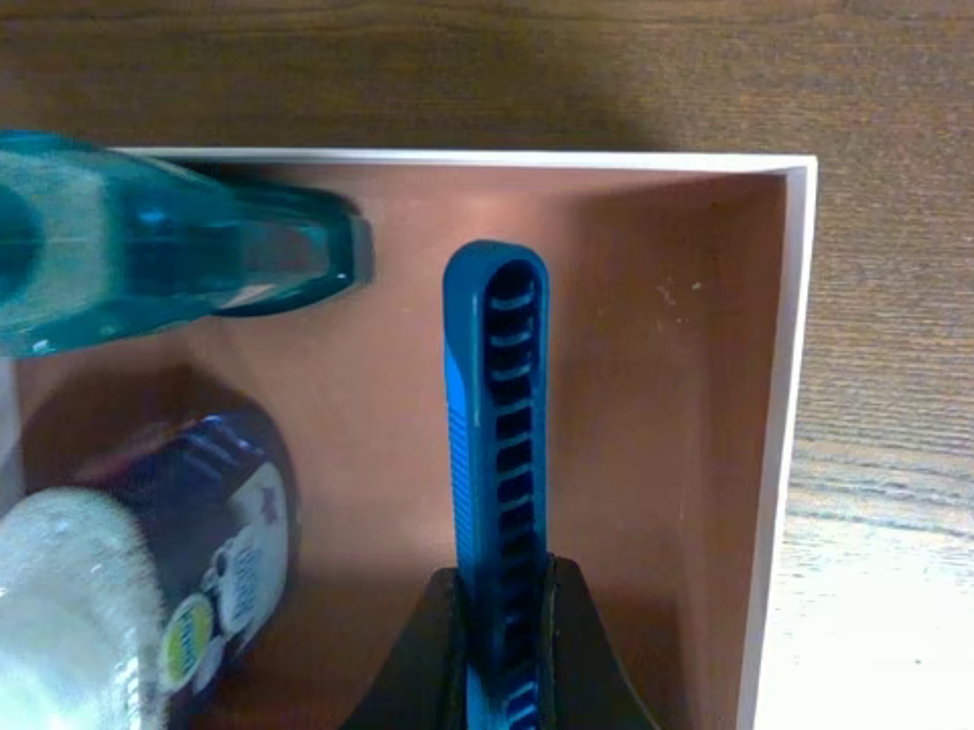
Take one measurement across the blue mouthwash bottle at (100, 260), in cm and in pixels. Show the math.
Real size ≈ 3.3 cm
Opposite edges: (99, 342), (102, 149)
Size in the image = √((102 − 99)² + (342 − 149)²) = 193 px
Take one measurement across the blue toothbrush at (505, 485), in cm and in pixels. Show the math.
Real size ≈ 1.2 cm
Opposite edges: (453, 485), (544, 485)
Size in the image = 544 − 453 = 91 px
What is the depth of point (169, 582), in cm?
16.9
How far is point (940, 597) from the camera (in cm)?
22.7
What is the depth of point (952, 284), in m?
0.213
